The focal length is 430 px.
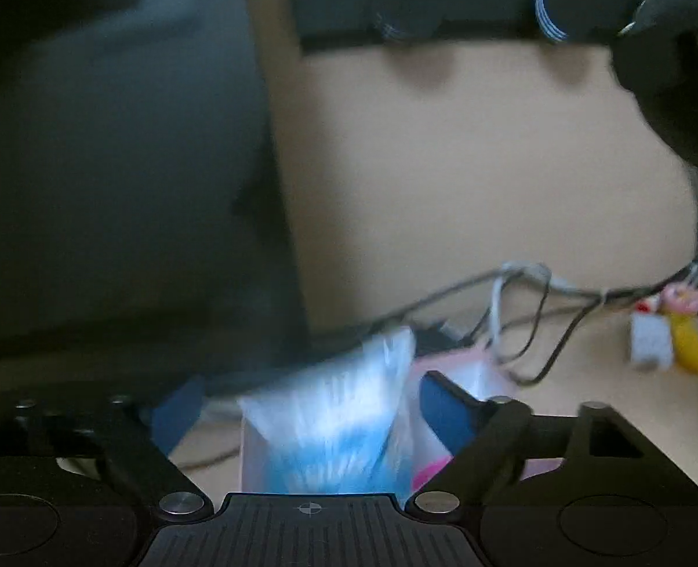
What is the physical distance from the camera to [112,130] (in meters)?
0.20

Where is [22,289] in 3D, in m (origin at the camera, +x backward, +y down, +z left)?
(-0.228, 0.006, 0.215)

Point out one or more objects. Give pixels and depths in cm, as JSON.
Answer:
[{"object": "beige desk", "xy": [597, 387], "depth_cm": 35.0}]

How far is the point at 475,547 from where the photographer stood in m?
0.05

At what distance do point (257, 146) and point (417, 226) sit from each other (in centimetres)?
20.4

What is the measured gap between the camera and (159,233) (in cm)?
23.0

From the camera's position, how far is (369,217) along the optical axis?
38.2cm

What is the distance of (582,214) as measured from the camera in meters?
0.40

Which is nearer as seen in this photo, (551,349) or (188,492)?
(188,492)

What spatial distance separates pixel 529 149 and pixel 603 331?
217mm

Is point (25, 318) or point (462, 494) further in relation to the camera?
point (25, 318)

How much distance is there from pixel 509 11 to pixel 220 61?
252mm

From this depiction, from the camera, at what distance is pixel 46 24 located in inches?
6.81

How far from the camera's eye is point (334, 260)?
1.296ft

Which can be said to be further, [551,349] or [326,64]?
[551,349]

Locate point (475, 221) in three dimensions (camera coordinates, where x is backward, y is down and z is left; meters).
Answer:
(-0.393, -0.058, -0.120)

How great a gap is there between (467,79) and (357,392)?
276 millimetres

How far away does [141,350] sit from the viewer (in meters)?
0.26
